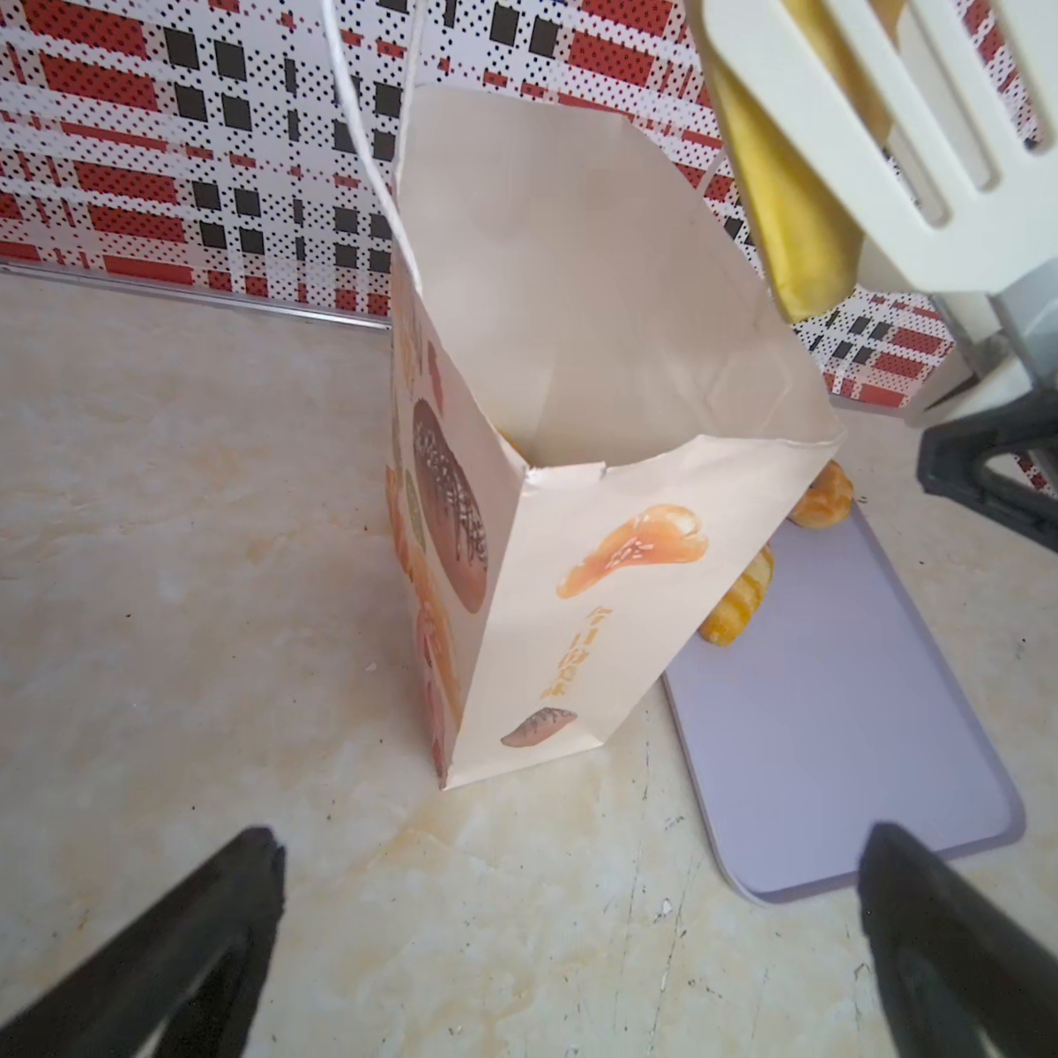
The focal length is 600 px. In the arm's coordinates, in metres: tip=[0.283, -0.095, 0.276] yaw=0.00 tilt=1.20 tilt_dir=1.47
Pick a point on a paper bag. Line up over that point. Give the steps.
Paper bag: pixel (583, 302)
Where the gripper would land: (415, 1013)
Offset right in the picture ≈ 0.032 m
Offset up in the picture ≈ 0.305 m
Picture right, in the arm's axes = (cos(yaw), sin(yaw)) = (cos(0.00), sin(0.00)) = (1.000, 0.000)
Picture up, in the arm's axes = (-sin(yaw), cos(yaw)) = (0.000, 1.000)
Move = offset right · picture right + offset up · picture up = 0.032 · (1.000, 0.000) + 0.305 · (0.000, 1.000) = (0.032, 0.305) m
Target = tip + move = (0.283, -0.095) + (0.032, 0.305) = (0.315, 0.210) m
Distance to move = √(0.032² + 0.305²) = 0.307 m
Lined up already (within 0.02 m)? 0.307 ≥ 0.02, so no
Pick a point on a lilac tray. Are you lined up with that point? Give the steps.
Lilac tray: pixel (838, 733)
Where the gripper would land: (415, 1013)
Offset right in the picture ≈ 0.286 m
Offset up in the picture ≈ 0.160 m
Picture right, in the arm's axes = (cos(yaw), sin(yaw)) = (cos(0.00), sin(0.00)) = (1.000, 0.000)
Picture up, in the arm's axes = (-sin(yaw), cos(yaw)) = (0.000, 1.000)
Move = offset right · picture right + offset up · picture up = 0.286 · (1.000, 0.000) + 0.160 · (0.000, 1.000) = (0.286, 0.160) m
Target = tip + move = (0.283, -0.095) + (0.286, 0.160) = (0.569, 0.065) m
Distance to move = √(0.286² + 0.160²) = 0.328 m
Lined up (within 0.02 m)? 0.328 ≥ 0.02, so no
